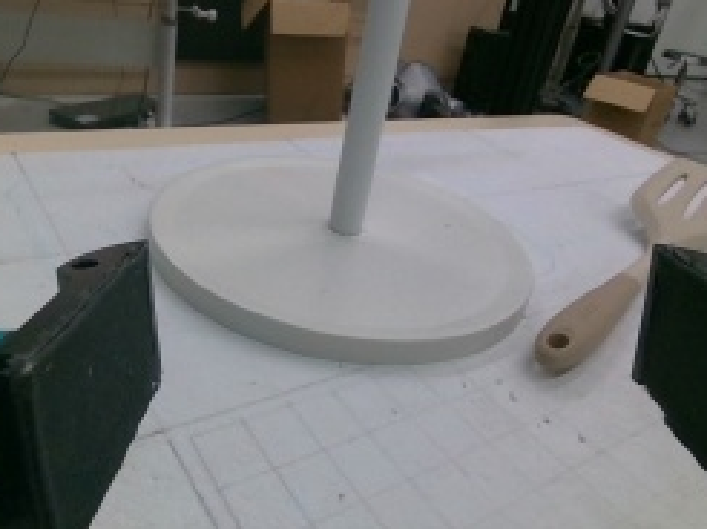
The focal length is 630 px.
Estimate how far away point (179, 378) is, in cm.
23.8
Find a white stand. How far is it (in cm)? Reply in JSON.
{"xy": [398, 283], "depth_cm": 30.5}
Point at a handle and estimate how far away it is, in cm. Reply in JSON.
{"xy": [579, 326], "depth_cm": 28.6}
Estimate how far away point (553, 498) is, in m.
0.215
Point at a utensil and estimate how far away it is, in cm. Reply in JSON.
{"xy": [694, 202], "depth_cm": 46.5}
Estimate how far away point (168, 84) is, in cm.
204.5
